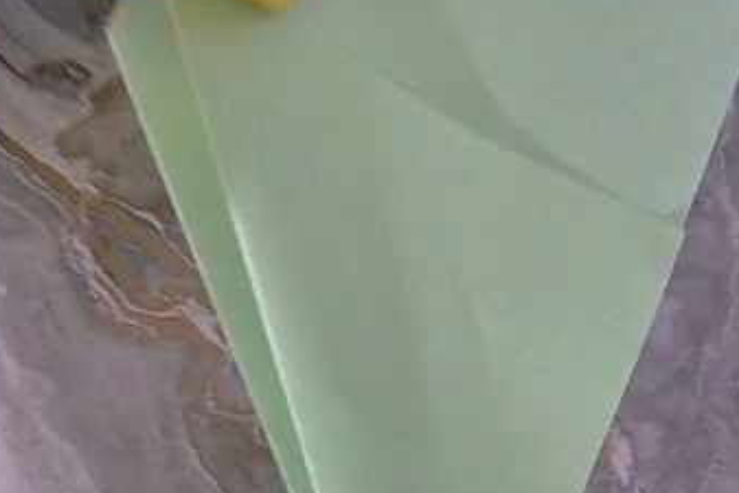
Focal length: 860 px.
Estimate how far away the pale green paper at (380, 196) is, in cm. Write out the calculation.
Physical size ≈ 8.8 cm
Endpoints: (136, 107), (661, 299)
Apparent size = √((661 − 136)² + (299 − 107)²) = 559 px
Distance = focal length × physical size ÷ apparent size = 860 × 8.8 ÷ 559 = 13.5 cm
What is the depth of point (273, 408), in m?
0.130
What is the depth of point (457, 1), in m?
0.141
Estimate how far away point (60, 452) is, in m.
0.129
